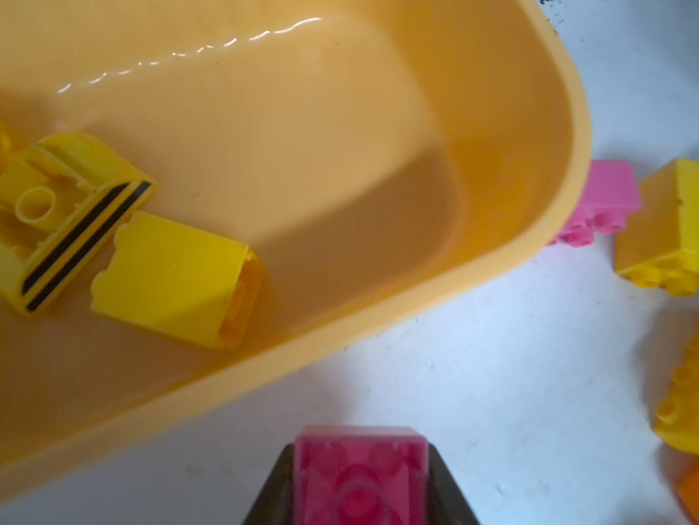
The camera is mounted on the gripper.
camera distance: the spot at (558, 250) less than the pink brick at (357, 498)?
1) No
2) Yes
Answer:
1)
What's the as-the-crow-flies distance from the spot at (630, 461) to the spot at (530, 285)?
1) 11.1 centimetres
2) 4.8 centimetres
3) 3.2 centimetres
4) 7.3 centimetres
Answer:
4)
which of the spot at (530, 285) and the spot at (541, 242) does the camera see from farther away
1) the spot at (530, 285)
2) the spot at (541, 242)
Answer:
1)
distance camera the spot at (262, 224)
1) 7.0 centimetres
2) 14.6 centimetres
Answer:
2)
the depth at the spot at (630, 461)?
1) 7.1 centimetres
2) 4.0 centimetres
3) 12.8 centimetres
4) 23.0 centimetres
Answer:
3)
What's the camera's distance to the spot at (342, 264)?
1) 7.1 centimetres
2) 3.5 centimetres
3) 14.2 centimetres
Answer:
3)
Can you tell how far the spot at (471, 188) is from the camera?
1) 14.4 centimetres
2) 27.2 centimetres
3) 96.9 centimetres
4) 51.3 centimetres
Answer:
1)
